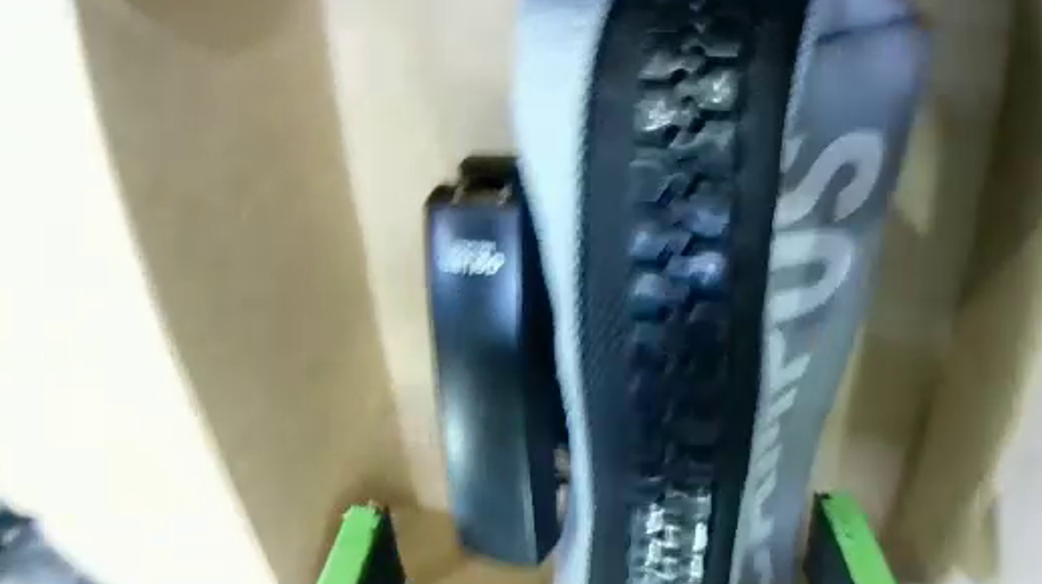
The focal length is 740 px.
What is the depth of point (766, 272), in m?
0.10
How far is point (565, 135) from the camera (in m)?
0.10
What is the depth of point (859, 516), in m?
0.14
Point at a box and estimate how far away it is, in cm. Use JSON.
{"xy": [194, 103], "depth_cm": 15.9}
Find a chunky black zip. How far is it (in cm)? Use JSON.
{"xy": [692, 77], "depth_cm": 9.1}
